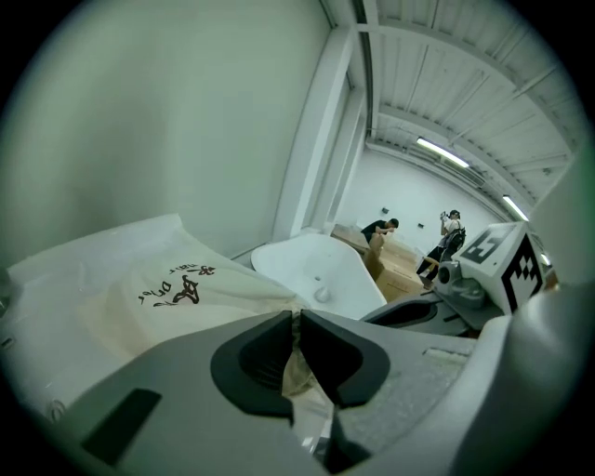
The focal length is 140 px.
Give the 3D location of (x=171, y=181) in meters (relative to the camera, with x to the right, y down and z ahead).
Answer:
(-0.429, -0.198, 0.368)

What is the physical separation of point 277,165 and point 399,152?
3.733 metres

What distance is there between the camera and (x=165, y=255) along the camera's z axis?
10.03 inches

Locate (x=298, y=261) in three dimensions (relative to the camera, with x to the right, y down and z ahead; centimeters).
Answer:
(2.0, 21.9, 135.9)

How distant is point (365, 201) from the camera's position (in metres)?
3.606

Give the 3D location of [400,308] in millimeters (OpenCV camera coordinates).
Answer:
(122, 82, 134)

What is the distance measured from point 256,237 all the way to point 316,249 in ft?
2.450

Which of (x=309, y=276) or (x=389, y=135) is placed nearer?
(x=309, y=276)

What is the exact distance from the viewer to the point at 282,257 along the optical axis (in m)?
0.991

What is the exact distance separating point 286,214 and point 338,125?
1561mm

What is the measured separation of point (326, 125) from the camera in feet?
2.947

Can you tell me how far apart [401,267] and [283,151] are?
1.785m

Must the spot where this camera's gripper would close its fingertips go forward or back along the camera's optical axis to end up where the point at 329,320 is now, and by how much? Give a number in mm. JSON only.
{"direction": "back", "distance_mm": 25}

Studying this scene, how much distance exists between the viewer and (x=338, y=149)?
1688 millimetres

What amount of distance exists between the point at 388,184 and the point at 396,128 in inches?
57.21

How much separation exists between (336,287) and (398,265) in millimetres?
917

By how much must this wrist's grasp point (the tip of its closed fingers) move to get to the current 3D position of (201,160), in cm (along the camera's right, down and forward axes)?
(-37.2, -35.5, 32.5)

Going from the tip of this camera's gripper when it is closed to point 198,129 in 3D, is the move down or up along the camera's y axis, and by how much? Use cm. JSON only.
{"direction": "up", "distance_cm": 44.5}

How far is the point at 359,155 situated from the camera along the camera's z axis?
9.448 ft

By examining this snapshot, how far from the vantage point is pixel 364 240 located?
1832 millimetres

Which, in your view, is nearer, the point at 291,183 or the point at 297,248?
the point at 291,183

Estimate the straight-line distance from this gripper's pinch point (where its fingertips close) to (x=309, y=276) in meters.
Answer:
1.440

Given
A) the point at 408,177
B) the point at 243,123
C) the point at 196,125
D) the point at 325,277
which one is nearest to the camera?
the point at 196,125

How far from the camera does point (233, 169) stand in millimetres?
596

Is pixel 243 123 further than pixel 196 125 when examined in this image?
Yes

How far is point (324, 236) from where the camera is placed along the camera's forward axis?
1.562 metres

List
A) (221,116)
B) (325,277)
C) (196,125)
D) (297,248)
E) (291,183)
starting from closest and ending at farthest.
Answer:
(196,125) < (221,116) < (291,183) < (297,248) < (325,277)
